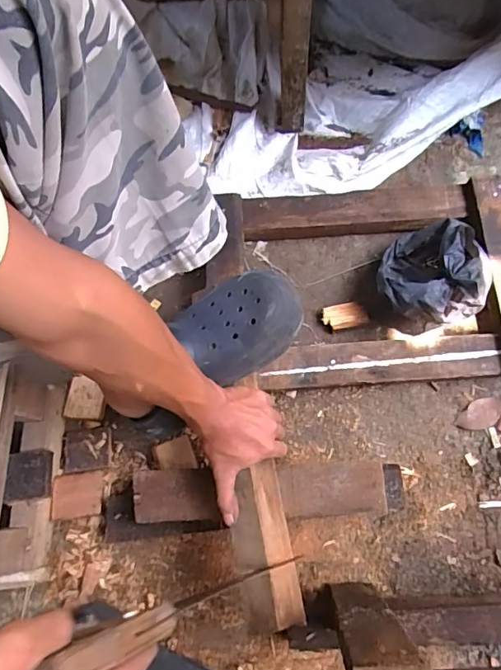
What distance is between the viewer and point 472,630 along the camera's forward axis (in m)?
0.585

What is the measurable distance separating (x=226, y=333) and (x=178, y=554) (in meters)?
0.349

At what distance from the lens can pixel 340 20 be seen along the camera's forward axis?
3.101 ft

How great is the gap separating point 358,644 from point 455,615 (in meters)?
0.248

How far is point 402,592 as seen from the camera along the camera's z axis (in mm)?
672

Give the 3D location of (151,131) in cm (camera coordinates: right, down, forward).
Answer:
(-7.1, -14.6, 34.0)

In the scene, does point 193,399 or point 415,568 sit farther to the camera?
point 415,568

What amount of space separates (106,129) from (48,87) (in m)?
0.051

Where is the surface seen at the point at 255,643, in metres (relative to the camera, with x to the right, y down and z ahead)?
(0.007, 0.407, 0.653)

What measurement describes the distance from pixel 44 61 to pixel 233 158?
24.20 inches

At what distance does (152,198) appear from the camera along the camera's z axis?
379 mm

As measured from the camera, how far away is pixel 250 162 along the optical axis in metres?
0.842

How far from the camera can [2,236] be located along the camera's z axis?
27.8 cm

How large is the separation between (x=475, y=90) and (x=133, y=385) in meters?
0.787

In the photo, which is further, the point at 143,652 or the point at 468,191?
the point at 468,191

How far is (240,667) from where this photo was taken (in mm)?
645

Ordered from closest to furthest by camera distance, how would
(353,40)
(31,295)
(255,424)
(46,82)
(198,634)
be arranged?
(46,82)
(31,295)
(255,424)
(198,634)
(353,40)

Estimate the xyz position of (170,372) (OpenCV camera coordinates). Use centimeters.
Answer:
(-7.0, 3.3, 43.2)

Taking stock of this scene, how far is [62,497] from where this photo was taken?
0.694 meters

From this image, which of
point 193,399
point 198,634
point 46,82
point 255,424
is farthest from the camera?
point 198,634

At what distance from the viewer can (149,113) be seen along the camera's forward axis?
32.8 cm

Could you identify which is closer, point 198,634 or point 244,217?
point 198,634

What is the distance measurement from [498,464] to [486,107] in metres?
0.633
